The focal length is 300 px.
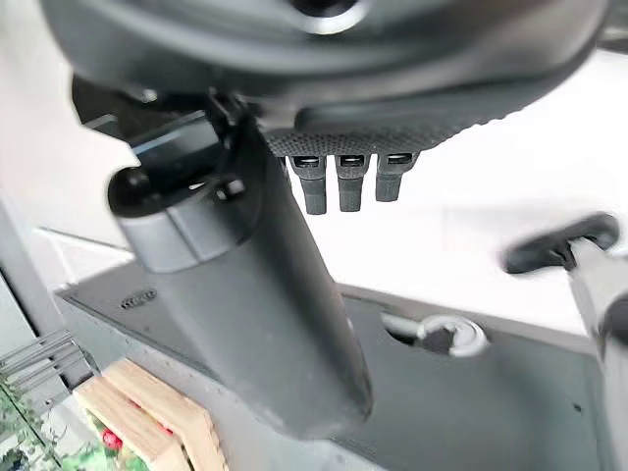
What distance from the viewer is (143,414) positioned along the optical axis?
0.742 metres

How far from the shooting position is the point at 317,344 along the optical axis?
0.277 ft

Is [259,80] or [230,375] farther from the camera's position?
[230,375]

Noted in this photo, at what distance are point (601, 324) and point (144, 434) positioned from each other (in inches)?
34.42

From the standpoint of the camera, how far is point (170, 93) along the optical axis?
53 mm

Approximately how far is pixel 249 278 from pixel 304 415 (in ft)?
0.177

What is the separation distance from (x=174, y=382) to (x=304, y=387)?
825 mm

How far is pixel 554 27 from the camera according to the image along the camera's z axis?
0.145 feet

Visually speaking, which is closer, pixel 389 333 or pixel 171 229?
pixel 171 229

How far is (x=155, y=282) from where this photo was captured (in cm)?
6.6

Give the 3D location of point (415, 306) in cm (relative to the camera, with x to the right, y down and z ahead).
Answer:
(26.0, 15.6, 74.8)

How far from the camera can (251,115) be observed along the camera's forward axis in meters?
0.064

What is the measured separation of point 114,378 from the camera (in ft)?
2.840

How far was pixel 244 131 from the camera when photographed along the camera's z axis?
6.3 cm

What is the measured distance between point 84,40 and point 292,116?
0.036 meters

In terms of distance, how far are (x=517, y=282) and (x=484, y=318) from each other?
11.0 centimetres

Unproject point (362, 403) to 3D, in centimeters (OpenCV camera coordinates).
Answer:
(1.8, 5.6, 10.5)

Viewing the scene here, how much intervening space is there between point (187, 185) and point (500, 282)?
71.8 cm

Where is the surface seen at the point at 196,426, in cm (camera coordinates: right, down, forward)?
(-26.8, 42.1, 68.8)

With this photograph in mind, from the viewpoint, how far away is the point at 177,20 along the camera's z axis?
0.042m

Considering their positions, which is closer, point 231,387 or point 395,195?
point 231,387

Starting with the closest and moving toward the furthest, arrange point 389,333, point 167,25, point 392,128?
point 167,25 < point 392,128 < point 389,333

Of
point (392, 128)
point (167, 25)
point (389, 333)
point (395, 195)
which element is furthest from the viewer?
point (389, 333)
